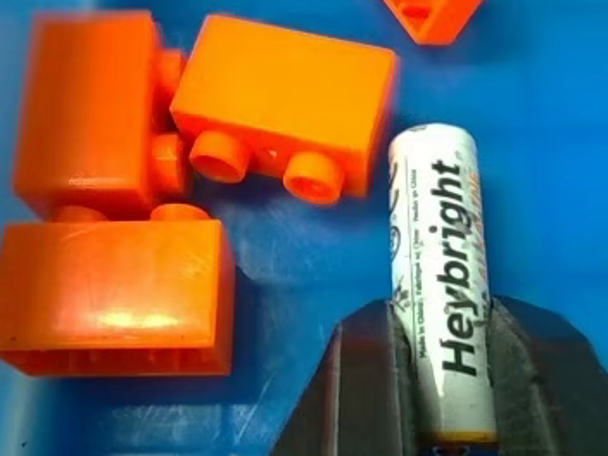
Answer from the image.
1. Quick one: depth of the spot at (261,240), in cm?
It's about 11.2 centimeters away.
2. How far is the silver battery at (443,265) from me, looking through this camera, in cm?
9.3 centimeters, roughly.
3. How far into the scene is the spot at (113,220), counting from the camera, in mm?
It's 104 millimeters away.
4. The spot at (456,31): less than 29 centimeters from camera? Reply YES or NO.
YES
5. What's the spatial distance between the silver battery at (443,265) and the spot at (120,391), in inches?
The distance is about 2.0 inches.
